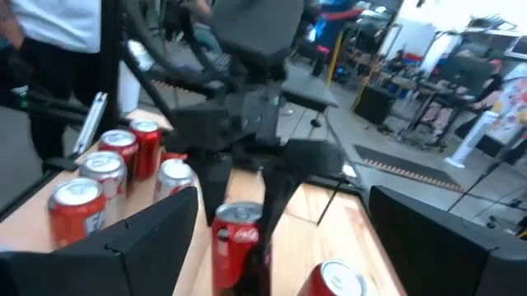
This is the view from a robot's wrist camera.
Which side of the cola can at [333, 279] is the inner side, facing the red-and-silver can at [77, 200], in the image, left or right? Answer: Left
When a scanner sweeps this picture from top to bottom, does it reach the cola can at [333, 279] earlier than the red-and-silver can at [77, 200]? Answer: No
Which side of the red-and-silver can at [77, 200] do I nudge, right or left, so it ends up farther from the middle of the image? Answer: Right
